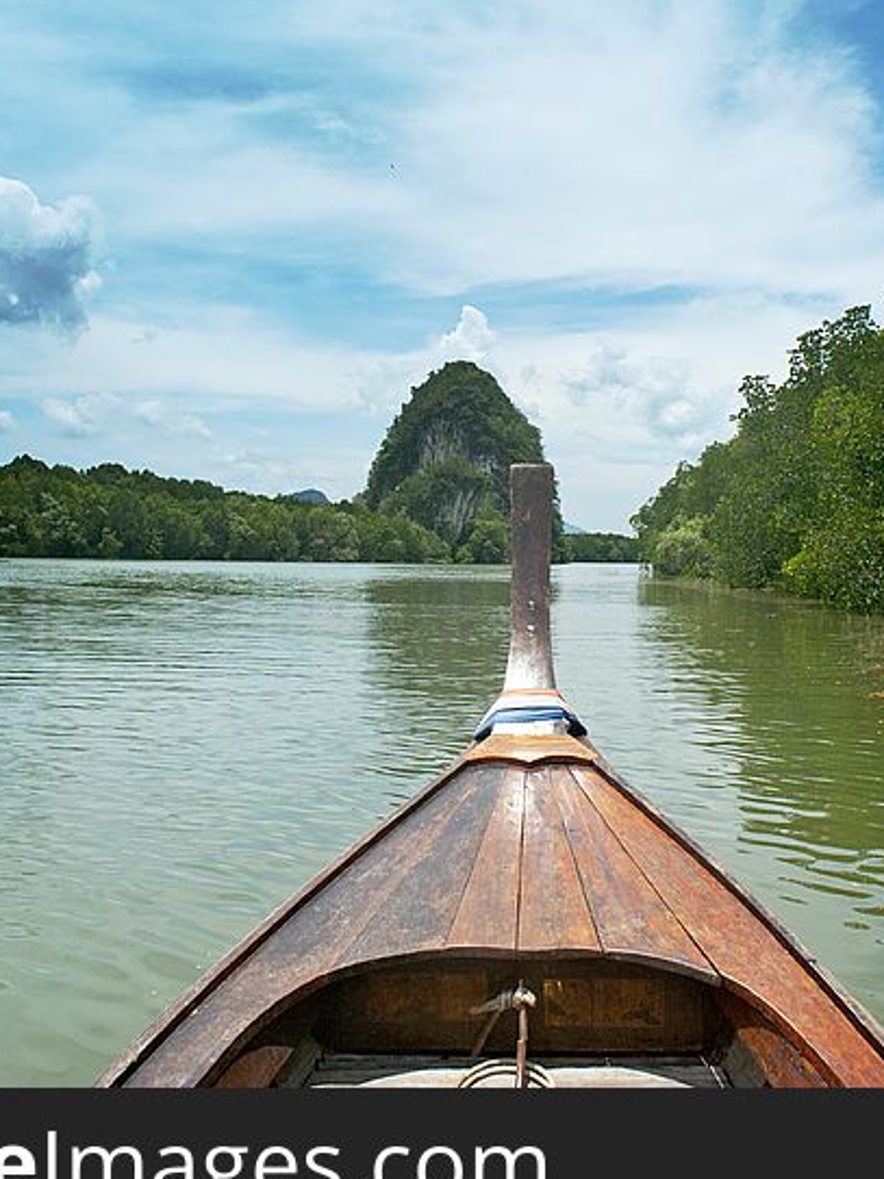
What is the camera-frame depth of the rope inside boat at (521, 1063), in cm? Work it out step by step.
Edge pixels: (521, 982), (520, 1089)
Real span across the line of sight ~ 32.9 cm
Span in the image = sqrt((521 - 520)**2 + (1089 - 982)**2) = 107 px
Focal length ~ 1140 px
Distance from the camera = focal length * real span / span in the image = 1140 * 32.9 / 107 = 350.5 cm
